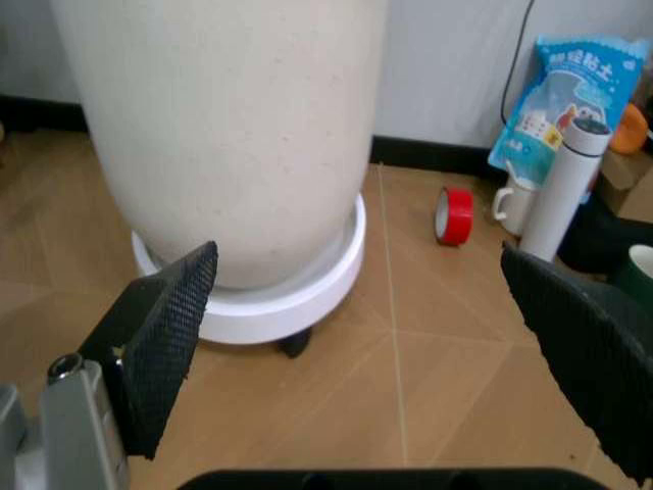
Q1. Where along the depth axis is the spot at x=39, y=290, counting from the camera?
A1. 22.5in

Q2. Where along the depth axis is the spot at x=350, y=381, counting from the camera?
A2. 19.8in

Q3. Where along the depth axis is the spot at x=499, y=203, counting from the camera?
A3. 28.4in

Q4. Where along the depth axis is the spot at x=560, y=28, counting from the camera?
A4. 28.5in

Q5. Where along the depth axis is the spot at x=468, y=230, counting from the camera?
A5. 25.9in

Q6. Where along the depth axis is the spot at x=493, y=49, counting from the camera?
A6. 29.7in

Q7. Less than 11in between the lens and the spot at x=399, y=325?
A7. no

